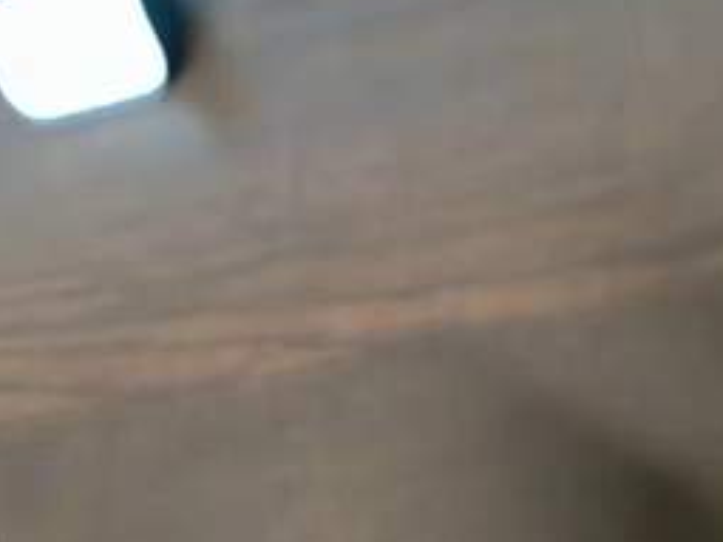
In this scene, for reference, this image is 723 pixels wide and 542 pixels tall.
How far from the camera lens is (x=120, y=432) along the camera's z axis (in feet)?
1.148

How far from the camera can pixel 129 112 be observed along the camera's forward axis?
1.580ft

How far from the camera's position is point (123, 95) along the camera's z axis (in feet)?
1.590

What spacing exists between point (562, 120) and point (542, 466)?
6.22 inches

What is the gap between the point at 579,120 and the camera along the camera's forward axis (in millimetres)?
377

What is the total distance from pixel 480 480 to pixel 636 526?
0.165 feet

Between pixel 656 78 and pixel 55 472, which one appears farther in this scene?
pixel 656 78

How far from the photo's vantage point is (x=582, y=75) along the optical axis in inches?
15.53

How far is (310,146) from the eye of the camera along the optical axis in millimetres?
421

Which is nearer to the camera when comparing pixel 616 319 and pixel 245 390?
pixel 616 319

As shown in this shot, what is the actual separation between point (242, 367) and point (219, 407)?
1.7 cm

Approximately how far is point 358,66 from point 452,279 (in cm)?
14.9

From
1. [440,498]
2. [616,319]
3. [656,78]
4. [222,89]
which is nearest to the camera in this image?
[440,498]

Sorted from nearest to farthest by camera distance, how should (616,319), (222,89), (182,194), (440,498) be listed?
(440,498) → (616,319) → (182,194) → (222,89)

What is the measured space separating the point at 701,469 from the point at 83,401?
0.229m

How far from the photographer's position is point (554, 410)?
0.299 m

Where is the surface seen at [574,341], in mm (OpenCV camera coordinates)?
(74, 24, 312)

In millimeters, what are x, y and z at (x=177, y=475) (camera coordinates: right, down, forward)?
(-63, 71, 330)

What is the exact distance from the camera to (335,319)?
35.1 cm

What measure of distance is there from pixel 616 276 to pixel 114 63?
0.281 metres

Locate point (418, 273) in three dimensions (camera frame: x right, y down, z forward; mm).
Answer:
(23, 1, 353)

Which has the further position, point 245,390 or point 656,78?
point 656,78

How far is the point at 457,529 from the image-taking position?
0.930 feet
